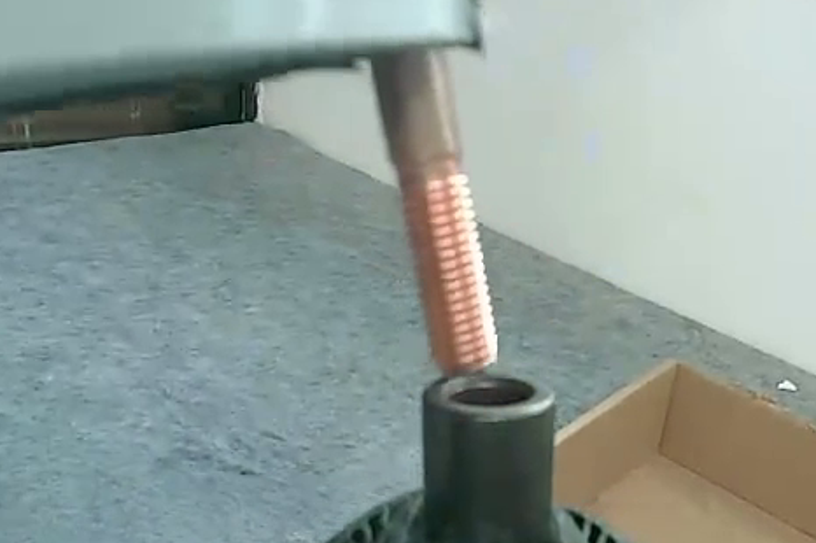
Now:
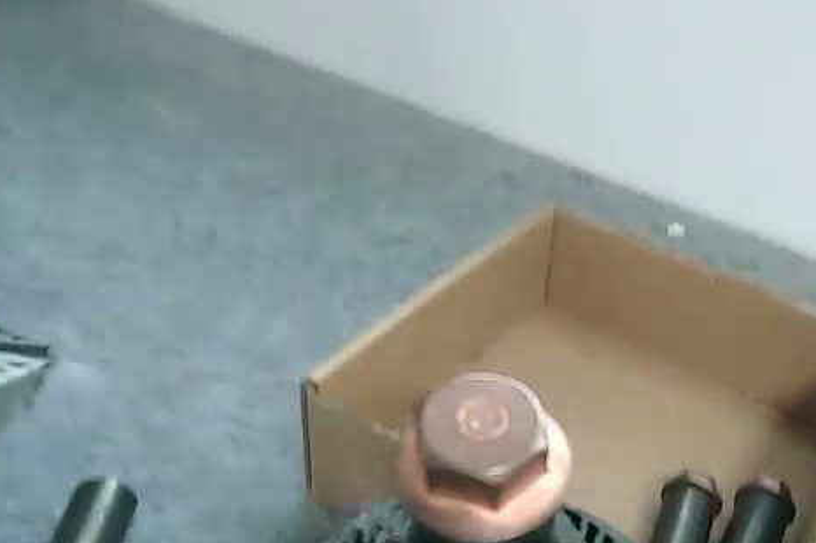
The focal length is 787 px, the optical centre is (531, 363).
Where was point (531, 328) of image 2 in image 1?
[646, 475]
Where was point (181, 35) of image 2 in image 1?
[335, 176]
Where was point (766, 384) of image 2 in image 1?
out of view
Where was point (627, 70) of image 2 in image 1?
[747, 233]
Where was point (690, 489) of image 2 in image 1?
out of view
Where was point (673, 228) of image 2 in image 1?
[784, 386]
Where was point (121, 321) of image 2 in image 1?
[271, 437]
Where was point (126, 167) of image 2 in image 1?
[283, 293]
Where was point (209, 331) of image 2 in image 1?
[347, 453]
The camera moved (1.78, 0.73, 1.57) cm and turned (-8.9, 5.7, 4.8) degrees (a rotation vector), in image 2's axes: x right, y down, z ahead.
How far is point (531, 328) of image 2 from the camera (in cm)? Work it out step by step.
In image 1: (646, 475)
Lens distortion: small
With the camera's turn undone = (646, 475) rotated by (8.9, -5.7, -4.8) degrees = (570, 345)
Shift in x = 570 − 531 = 39 px
Pixels from centre = 570 − 531 = 39 px
Depth = (focal length × move right − pixels from centre × move ahead) ÷ shift = (787 × 1.78 − 39 × 1.57) ÷ 39 = (1400.86 − 61.23) ÷ 39 = 1339.63 ÷ 39 = 34.3 cm
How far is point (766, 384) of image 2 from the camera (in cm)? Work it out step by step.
In image 1: out of view, so can't triangulate
Depth ≈ 32.8 cm
